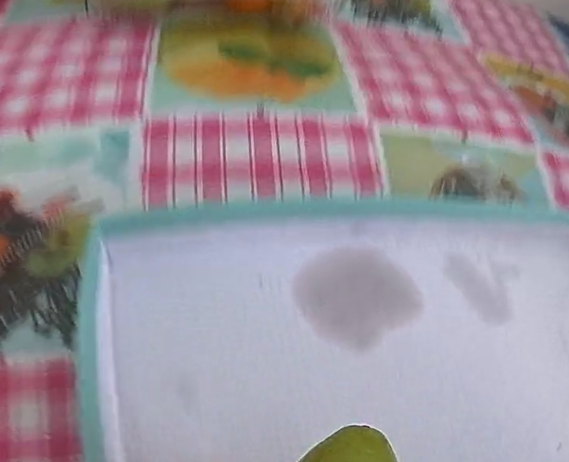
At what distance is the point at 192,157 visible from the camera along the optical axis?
0.785ft

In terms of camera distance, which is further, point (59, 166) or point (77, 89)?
point (77, 89)

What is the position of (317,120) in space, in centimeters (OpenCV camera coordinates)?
(1.7, -6.2, 26.4)

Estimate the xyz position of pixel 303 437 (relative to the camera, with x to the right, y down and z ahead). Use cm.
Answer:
(0.7, 8.0, 17.5)

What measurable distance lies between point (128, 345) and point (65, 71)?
0.179 metres

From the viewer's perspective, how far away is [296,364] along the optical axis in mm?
192

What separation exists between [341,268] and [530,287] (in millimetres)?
109

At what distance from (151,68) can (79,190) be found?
9.1 centimetres

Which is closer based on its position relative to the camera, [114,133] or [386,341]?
[386,341]

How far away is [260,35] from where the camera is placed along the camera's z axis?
306 millimetres

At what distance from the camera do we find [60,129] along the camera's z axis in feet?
0.775

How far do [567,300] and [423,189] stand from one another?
10.4 cm

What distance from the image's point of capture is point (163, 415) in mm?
171

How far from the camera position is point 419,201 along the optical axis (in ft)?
0.701

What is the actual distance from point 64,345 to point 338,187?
0.491ft

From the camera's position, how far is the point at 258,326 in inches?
7.78

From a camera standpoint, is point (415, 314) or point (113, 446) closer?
point (113, 446)

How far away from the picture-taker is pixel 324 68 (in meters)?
0.294

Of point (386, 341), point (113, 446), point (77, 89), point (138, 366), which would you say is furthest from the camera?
point (77, 89)

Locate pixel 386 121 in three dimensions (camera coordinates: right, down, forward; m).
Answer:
(0.057, -0.066, 0.274)

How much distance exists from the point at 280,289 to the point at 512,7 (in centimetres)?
42.1

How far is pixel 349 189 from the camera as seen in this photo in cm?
24.6

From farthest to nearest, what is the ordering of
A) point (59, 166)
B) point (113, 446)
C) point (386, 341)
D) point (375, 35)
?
point (375, 35), point (59, 166), point (386, 341), point (113, 446)
